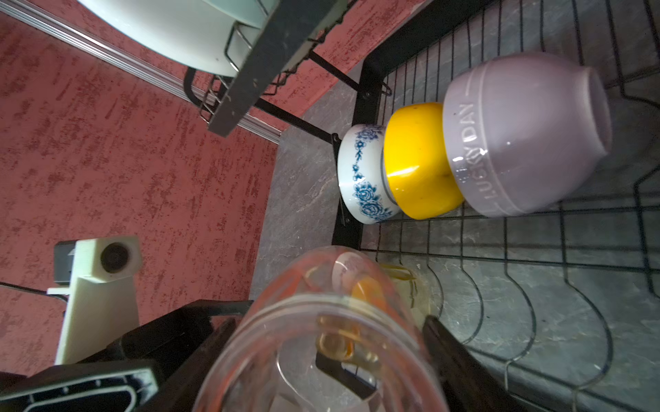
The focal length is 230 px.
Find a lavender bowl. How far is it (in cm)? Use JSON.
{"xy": [525, 136], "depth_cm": 13.3}
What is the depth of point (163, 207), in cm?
62.5
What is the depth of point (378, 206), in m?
0.25
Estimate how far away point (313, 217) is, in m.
0.50
